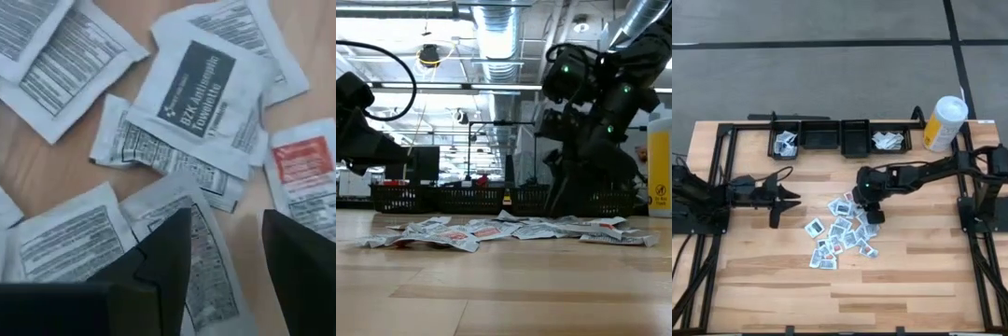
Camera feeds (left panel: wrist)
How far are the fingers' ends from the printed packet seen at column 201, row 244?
1.5 centimetres
